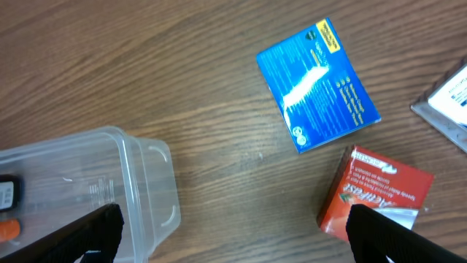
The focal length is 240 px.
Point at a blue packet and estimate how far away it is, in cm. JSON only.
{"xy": [326, 106], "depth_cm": 23.0}
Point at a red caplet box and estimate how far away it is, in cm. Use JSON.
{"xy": [378, 183], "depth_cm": 21.3}
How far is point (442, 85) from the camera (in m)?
0.206
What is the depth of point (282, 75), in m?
0.243
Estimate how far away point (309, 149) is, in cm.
26.0
